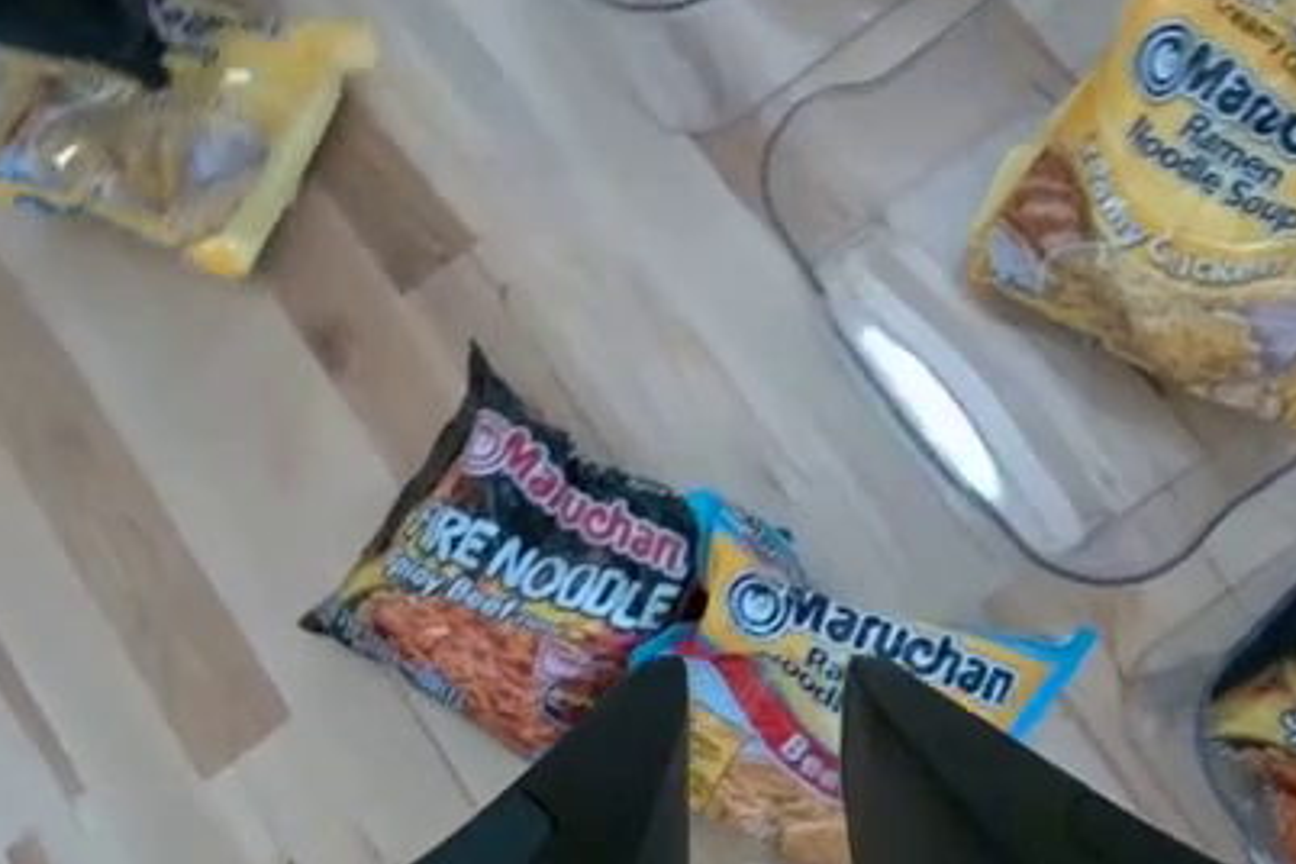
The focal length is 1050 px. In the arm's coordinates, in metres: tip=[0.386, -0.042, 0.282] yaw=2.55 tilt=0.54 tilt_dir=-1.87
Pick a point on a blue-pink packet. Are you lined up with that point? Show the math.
Blue-pink packet: pixel (762, 707)
Going straight down, the gripper lands at: (833, 700)
Offset right in the picture ≈ -0.021 m
Offset up in the picture ≈ -0.002 m
Picture right, in the arm's axes = (cos(yaw), sin(yaw)) = (cos(2.55), sin(2.55)) = (-0.830, 0.558)
Picture up, in the arm's axes = (-sin(yaw), cos(yaw)) = (-0.558, -0.830)
Move = offset right × picture right + offset up × picture up = -0.021 × (-0.830, 0.558) + (-0.002) × (-0.558, -0.830) = (0.019, -0.010) m
Goal = tip + move = (0.386, -0.042) + (0.019, -0.010) = (0.405, -0.052) m
Length of the move = √(0.019² + (-0.010)²) = 0.021 m
Lined up (within 0.02 m)? 0.021 ≥ 0.02, so no
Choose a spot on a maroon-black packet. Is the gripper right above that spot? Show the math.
Maroon-black packet: pixel (514, 569)
Going straight down, the gripper lands at: (833, 700)
Offset right in the picture ≈ -0.105 m
Offset up in the picture ≈ 0.044 m
Picture right, in the arm's axes = (cos(yaw), sin(yaw)) = (cos(2.55), sin(2.55)) = (-0.830, 0.558)
Picture up, in the arm's axes = (-sin(yaw), cos(yaw)) = (-0.558, -0.830)
Move = offset right × picture right + offset up × picture up = -0.105 × (-0.830, 0.558) + 0.044 × (-0.558, -0.830) = (0.063, -0.095) m
Goal = tip + move = (0.386, -0.042) + (0.063, -0.095) = (0.449, -0.137) m
Length of the move = √(0.063² + (-0.095)²) = 0.114 m
Lined up (within 0.02 m)? 0.114 ≥ 0.02, so no
